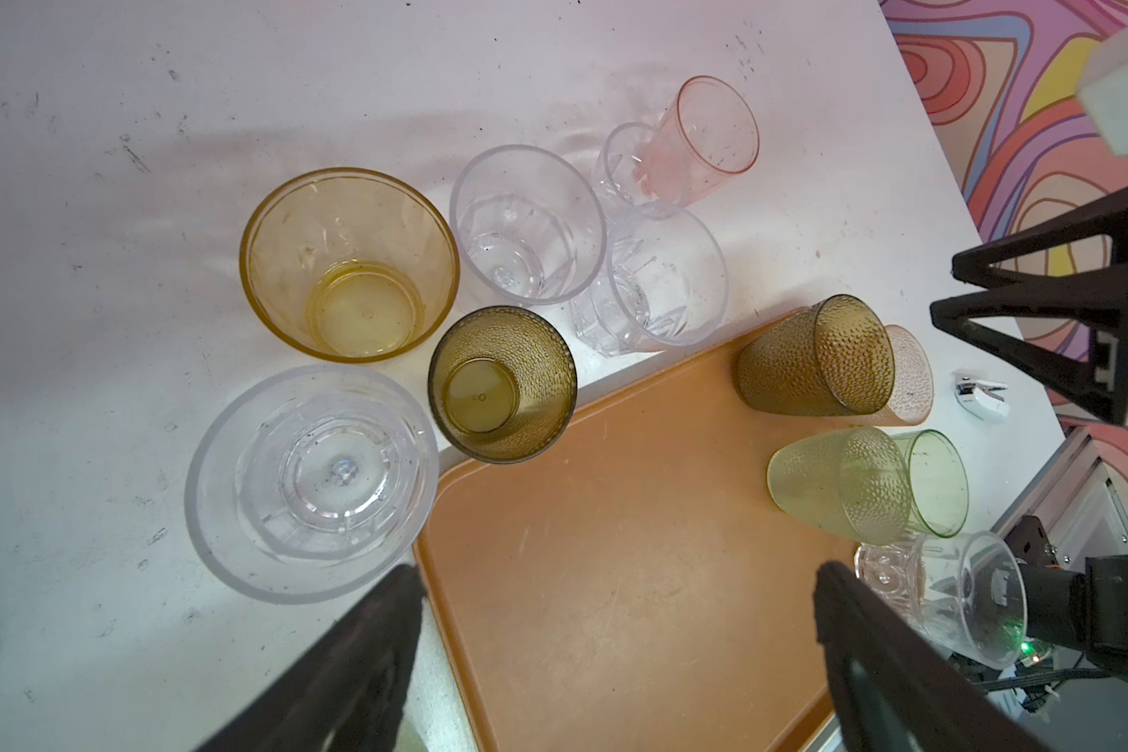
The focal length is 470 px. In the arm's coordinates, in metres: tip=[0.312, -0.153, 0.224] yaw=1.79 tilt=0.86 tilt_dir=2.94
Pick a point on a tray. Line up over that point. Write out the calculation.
Tray: pixel (617, 565)
Spot straight below the gripper: (461, 521)
Offset right in the picture ≈ 0.102 m
Offset up in the picture ≈ -0.030 m
Picture right, in the arm's axes = (cos(yaw), sin(yaw)) = (cos(1.79), sin(1.79)) = (-0.217, 0.976)
Picture up, in the arm's axes = (-sin(yaw), cos(yaw)) = (-0.976, -0.217)
Move = offset right * picture right + offset up * picture up = 0.102 * (-0.217, 0.976) + (-0.030) * (-0.976, -0.217) = (0.007, 0.106) m
Goal = tip + move = (0.312, -0.153) + (0.007, 0.106) = (0.319, -0.047) m
Distance to move = sqrt(0.007^2 + 0.106^2) = 0.106 m
Lined up before moving (within 0.02 m)? 0.106 >= 0.02, so no
